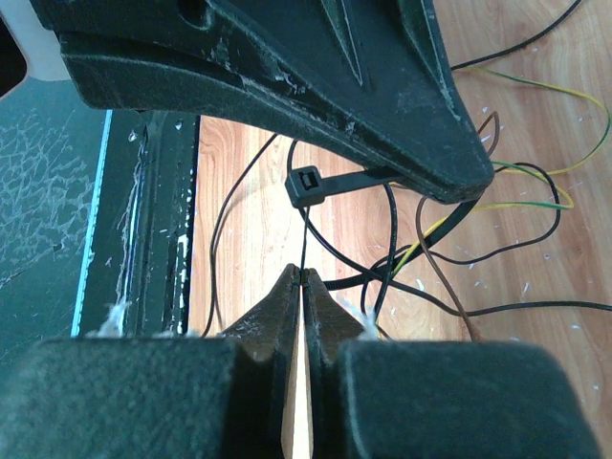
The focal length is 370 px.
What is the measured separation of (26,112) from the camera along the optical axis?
1.621 feet

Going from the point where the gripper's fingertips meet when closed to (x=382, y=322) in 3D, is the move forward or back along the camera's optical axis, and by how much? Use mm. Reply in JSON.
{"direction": "forward", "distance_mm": 87}

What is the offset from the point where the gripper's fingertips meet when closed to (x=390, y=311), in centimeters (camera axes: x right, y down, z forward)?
(6.2, 3.4, 8.7)

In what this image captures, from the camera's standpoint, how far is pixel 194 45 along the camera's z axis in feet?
0.281

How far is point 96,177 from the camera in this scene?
1.297 ft

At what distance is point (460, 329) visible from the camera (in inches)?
8.58

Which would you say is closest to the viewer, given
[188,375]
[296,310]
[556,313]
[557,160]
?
[188,375]

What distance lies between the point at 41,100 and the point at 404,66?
0.553m

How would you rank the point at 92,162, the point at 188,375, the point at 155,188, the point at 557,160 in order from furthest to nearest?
the point at 92,162 → the point at 155,188 → the point at 557,160 → the point at 188,375

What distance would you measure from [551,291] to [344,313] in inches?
6.61

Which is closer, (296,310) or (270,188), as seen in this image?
(296,310)

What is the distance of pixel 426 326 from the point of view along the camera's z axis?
225 millimetres

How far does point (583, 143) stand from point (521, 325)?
115mm

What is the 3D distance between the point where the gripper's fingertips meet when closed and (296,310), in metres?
0.048

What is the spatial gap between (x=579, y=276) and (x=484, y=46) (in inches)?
6.61

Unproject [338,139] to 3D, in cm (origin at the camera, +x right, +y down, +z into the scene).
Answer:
(0.9, -2.3, 9.6)

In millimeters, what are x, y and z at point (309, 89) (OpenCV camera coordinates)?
(1, -32, 87)

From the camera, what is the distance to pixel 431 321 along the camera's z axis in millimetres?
225

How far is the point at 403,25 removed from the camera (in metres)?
0.102

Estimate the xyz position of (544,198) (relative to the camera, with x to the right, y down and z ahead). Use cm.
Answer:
(14.4, -1.7, 21.9)

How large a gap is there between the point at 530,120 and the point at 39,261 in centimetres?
46.7

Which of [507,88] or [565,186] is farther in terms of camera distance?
[507,88]

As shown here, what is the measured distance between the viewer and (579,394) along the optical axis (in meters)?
0.188

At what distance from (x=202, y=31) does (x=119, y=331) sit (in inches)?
12.14

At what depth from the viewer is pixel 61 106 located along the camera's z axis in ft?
1.519

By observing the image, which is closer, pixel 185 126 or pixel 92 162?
pixel 185 126

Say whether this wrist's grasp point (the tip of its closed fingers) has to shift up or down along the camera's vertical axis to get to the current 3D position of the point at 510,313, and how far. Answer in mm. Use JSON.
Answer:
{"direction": "down", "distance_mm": 30}
